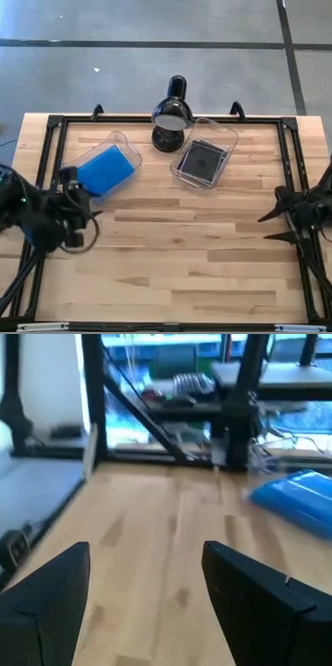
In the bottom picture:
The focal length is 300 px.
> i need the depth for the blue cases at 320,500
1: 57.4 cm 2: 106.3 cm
1: 57.4 cm
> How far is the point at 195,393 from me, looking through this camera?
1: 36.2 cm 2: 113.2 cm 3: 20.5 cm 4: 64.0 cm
2: 113.2 cm
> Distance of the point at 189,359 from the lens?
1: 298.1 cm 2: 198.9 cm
1: 298.1 cm
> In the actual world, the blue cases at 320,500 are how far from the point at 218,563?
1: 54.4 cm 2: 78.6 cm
1: 54.4 cm
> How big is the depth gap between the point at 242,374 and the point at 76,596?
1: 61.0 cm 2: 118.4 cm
1: 61.0 cm
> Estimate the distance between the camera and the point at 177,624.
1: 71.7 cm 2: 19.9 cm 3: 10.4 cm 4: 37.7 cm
4: 37.7 cm
